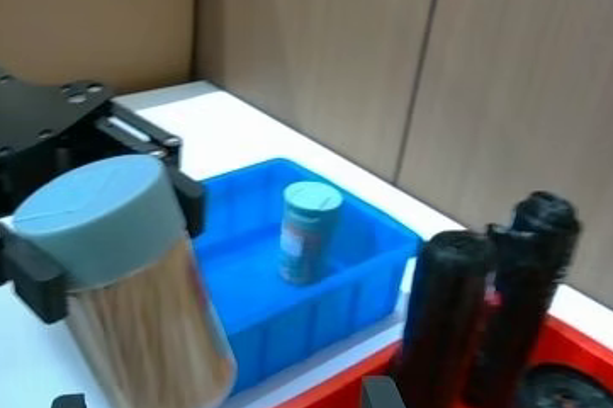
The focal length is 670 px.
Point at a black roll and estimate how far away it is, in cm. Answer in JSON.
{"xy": [444, 318], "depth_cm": 35.7}
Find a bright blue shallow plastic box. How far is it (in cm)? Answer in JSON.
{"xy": [277, 322], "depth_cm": 46.0}
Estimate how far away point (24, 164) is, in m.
0.226
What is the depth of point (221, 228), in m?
0.625
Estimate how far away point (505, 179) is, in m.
0.646
